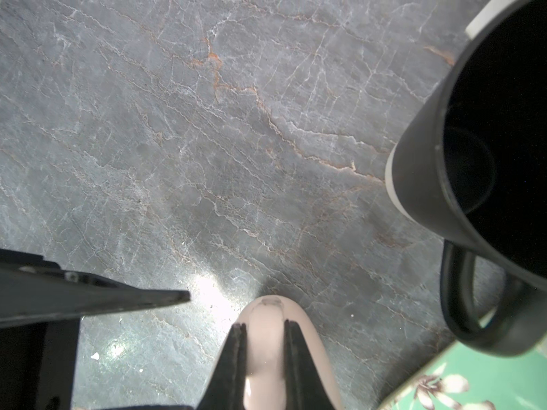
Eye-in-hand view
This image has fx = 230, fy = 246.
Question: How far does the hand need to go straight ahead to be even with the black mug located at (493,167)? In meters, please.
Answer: 0.078 meters

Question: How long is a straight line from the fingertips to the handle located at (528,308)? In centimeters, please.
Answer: 9.5 centimeters

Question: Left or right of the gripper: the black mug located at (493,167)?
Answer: right

